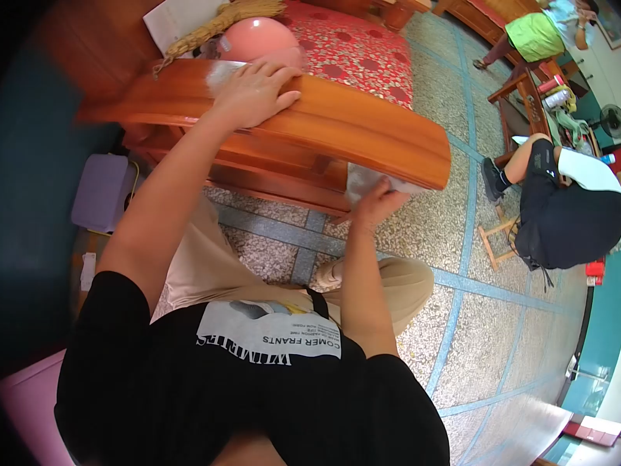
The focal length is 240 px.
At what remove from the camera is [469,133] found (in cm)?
108.3

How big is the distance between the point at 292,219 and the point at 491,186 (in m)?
1.08

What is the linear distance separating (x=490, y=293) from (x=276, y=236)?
1.16 meters

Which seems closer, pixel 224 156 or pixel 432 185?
pixel 432 185

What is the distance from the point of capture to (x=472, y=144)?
108.1cm

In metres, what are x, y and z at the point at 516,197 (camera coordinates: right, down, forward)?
(1.350, -0.251, 1.132)

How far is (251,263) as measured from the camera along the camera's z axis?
0.86m

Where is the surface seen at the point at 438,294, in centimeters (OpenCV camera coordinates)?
(58.6, 28.0, 95.9)

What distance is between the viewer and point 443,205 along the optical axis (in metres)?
1.01

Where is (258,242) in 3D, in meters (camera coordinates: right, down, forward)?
(-0.193, 0.035, 0.867)

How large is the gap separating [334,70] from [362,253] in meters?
0.49

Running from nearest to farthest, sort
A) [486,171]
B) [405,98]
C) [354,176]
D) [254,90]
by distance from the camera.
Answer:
[254,90] → [354,176] → [405,98] → [486,171]

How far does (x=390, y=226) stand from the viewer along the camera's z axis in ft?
3.13

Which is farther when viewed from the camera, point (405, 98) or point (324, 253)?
point (324, 253)

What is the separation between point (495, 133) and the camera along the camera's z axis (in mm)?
1141

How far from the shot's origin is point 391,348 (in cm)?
31.7

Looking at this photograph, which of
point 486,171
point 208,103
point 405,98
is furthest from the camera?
point 486,171

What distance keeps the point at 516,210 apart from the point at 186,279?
177.0cm

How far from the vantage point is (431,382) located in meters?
0.89

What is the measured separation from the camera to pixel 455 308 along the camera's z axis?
964mm

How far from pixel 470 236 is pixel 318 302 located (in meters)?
0.99

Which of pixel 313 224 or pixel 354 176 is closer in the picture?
pixel 354 176

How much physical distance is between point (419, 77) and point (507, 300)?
4.684ft
